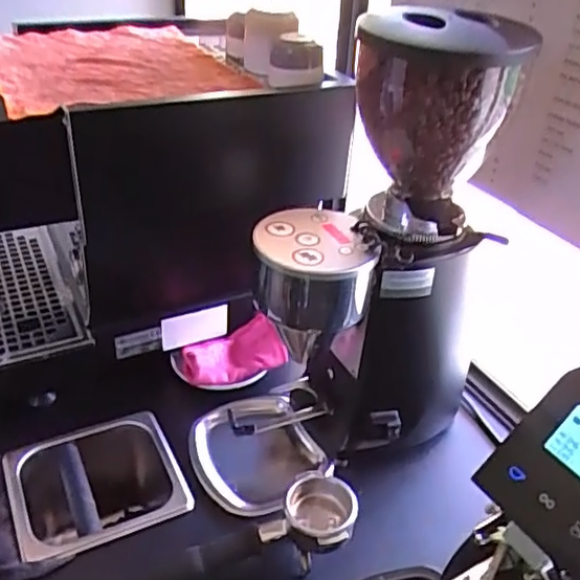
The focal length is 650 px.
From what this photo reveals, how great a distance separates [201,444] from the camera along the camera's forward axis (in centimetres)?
76.1

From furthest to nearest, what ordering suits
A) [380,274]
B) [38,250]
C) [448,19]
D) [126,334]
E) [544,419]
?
[38,250]
[126,334]
[380,274]
[448,19]
[544,419]

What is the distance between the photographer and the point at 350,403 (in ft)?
2.438

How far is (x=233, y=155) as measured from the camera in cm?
80.4

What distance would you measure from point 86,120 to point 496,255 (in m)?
0.454

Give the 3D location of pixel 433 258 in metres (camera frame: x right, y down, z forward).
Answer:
(0.143, -0.032, 0.639)

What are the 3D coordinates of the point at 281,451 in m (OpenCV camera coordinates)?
(-0.011, 0.202, 0.804)

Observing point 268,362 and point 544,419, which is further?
point 268,362

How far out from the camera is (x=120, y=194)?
2.868 feet

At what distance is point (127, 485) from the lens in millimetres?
904

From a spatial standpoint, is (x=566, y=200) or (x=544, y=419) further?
(x=566, y=200)

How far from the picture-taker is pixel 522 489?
0.435 meters

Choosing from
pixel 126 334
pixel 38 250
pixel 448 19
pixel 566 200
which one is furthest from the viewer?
pixel 38 250

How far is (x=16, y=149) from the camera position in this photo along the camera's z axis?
62.4 cm

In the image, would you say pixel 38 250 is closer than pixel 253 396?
No

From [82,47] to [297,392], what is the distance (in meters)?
0.491

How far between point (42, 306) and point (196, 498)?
0.317 m

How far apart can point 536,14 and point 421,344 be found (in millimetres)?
380

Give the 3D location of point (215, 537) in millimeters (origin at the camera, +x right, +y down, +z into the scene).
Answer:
(-74, 245, 639)

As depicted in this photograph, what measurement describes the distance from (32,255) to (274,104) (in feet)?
1.369

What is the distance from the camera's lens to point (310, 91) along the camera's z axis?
0.722 m

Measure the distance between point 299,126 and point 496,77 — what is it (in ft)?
0.935

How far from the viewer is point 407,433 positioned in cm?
77.1
